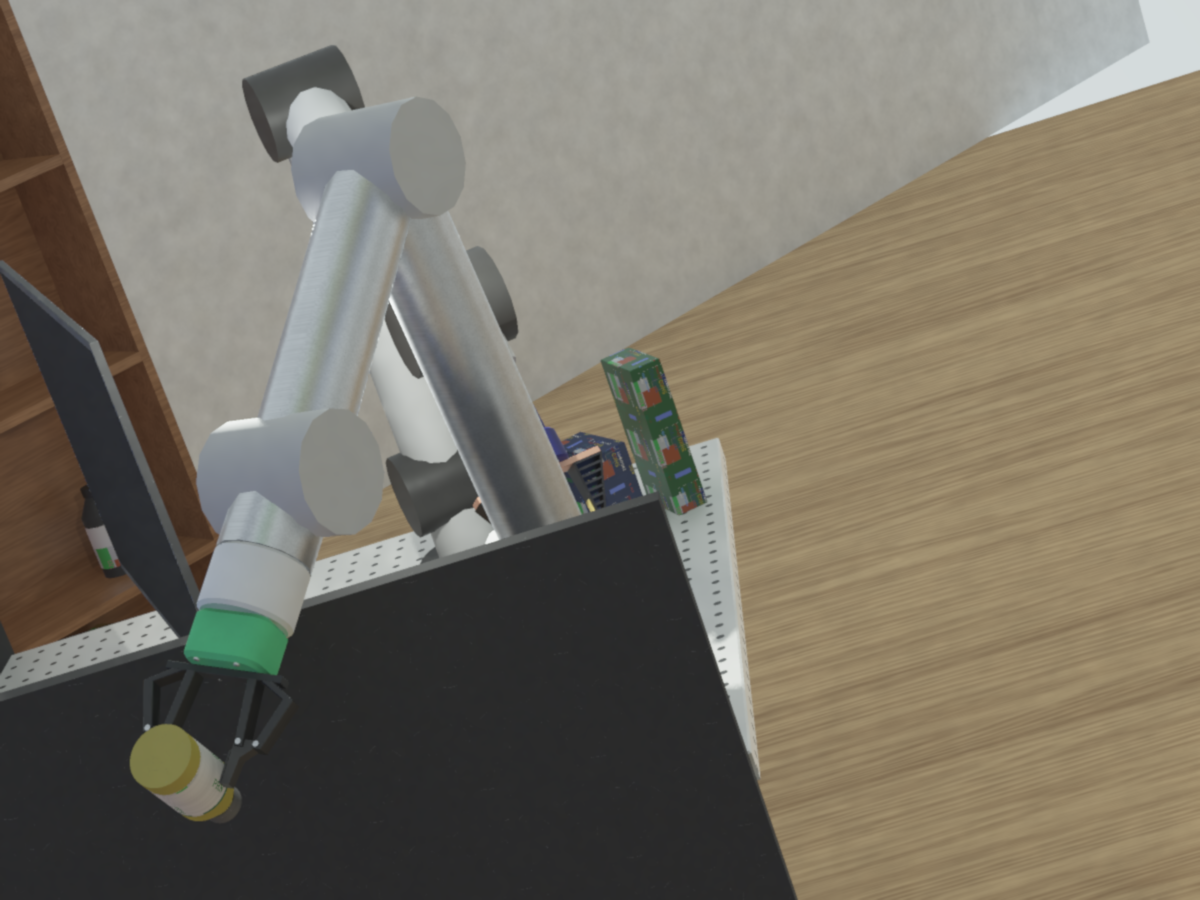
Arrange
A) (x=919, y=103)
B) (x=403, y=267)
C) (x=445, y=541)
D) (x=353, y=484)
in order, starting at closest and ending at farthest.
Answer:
(x=353, y=484) < (x=403, y=267) < (x=445, y=541) < (x=919, y=103)

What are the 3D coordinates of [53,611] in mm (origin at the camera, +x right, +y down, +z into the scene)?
(-764, 226, 3677)

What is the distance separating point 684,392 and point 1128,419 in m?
1.28

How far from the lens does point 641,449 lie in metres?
2.88

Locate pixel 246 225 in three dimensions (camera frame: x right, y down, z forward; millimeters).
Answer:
(-749, -476, 5576)

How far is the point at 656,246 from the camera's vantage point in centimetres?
629.9

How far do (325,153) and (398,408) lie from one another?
27.68 inches

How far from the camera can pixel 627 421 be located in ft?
9.47

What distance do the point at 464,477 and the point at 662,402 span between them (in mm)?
227

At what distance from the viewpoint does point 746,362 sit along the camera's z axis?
5.82 metres

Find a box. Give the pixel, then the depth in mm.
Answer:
(654,429), 2830 mm

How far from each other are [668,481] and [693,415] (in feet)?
9.02

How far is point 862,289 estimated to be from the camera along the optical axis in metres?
6.06

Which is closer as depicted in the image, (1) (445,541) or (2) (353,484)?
(2) (353,484)

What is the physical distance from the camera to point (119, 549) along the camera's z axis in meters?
2.94

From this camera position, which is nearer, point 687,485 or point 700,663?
point 700,663

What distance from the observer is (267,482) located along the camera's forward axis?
1.96 metres

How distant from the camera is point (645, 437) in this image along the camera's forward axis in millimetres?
2851
